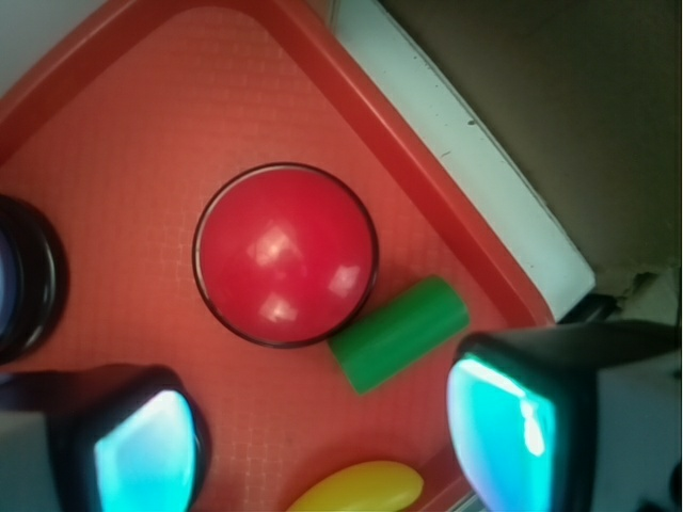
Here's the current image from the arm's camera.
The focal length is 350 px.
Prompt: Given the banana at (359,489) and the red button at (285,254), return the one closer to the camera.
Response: the red button

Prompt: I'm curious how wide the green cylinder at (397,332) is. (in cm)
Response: 2.9 cm

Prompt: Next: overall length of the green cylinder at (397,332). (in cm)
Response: 6.3 cm

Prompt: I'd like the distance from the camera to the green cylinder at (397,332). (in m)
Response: 0.160 m

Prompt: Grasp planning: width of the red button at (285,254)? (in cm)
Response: 7.8 cm

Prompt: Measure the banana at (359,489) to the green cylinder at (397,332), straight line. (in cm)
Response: 8.2 cm

